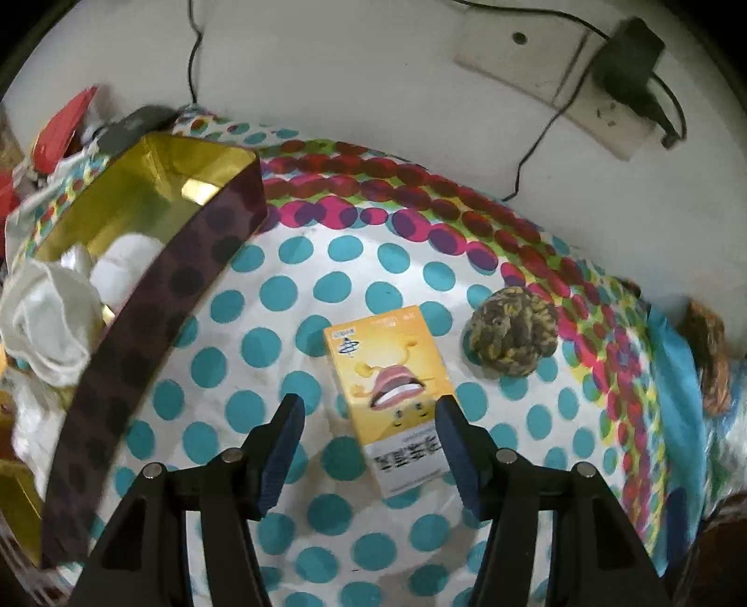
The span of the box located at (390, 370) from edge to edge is 4.7cm.
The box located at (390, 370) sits 12.4cm from the camera.
